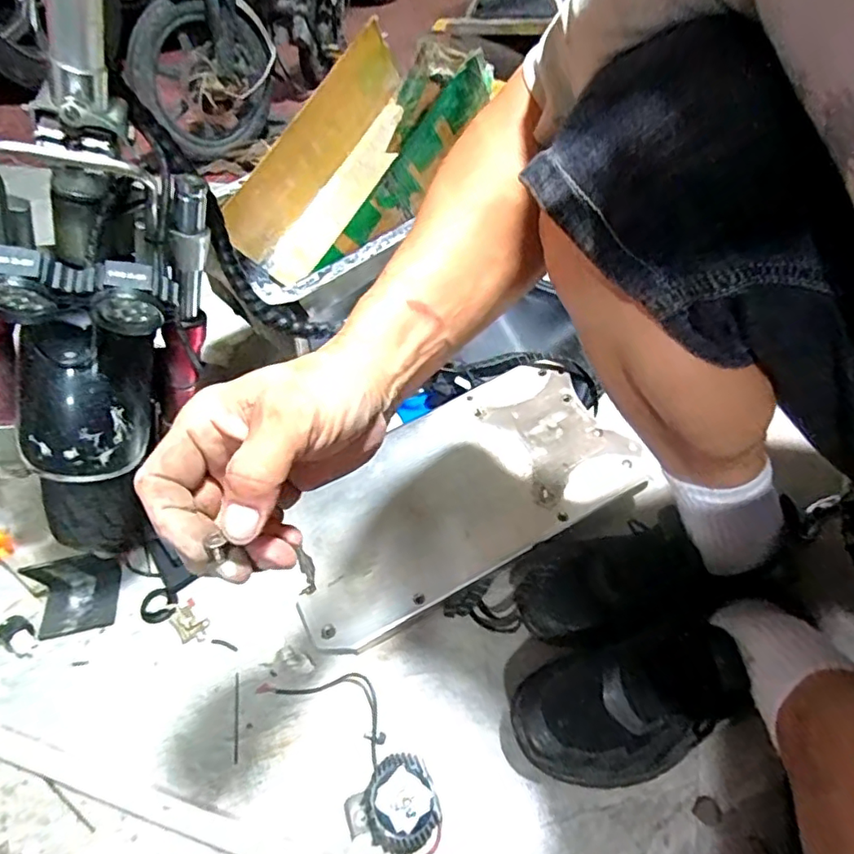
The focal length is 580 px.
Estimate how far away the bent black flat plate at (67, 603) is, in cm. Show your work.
Edge pixels: (27, 578), (114, 558)
Physical span ~ 9.8 cm
Span in pixels = sqrt((114 - 27)**2 + (578 - 558)**2) = 89 px
Distance = focal length * physical span / span in pixels = 580 * 9.8 / 89 = 63.9 cm
